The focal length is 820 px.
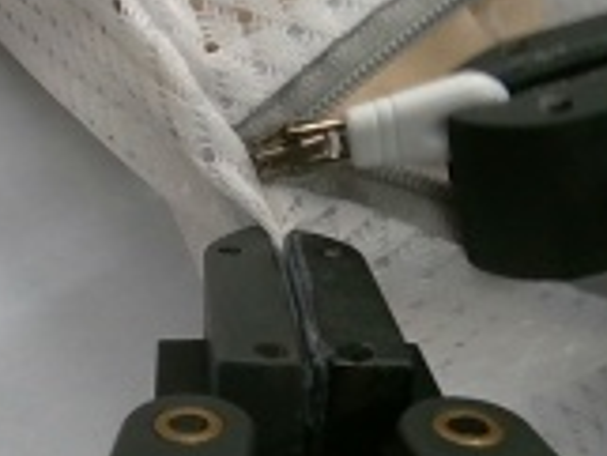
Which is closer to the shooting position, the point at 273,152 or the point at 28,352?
the point at 273,152

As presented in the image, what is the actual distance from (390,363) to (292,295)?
0.016m

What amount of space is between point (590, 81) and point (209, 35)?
0.045 m

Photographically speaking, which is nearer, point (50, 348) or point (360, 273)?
point (360, 273)

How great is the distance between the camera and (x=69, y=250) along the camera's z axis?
0.495ft

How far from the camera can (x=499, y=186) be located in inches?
3.88

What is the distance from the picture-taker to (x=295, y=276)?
0.094 meters

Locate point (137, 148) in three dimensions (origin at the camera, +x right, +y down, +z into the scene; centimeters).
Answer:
(-2.6, -1.2, 12.5)

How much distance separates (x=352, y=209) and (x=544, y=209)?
0.022 m

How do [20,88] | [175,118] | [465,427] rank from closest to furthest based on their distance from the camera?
1. [465,427]
2. [175,118]
3. [20,88]

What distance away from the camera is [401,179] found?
0.099 m

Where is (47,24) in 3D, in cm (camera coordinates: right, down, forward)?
(-4.3, -3.4, 13.5)

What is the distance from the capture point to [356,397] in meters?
0.080

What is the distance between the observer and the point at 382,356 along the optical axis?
0.264 ft

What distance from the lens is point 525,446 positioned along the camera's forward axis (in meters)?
0.071

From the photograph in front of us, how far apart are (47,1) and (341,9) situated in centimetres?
4.6

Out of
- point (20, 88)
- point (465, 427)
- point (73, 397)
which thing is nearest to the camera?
point (465, 427)

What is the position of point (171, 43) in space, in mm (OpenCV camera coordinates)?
(-17, -23, 101)

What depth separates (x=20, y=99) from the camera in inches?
6.74

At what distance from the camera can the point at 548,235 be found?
0.327ft

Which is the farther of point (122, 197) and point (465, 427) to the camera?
point (122, 197)
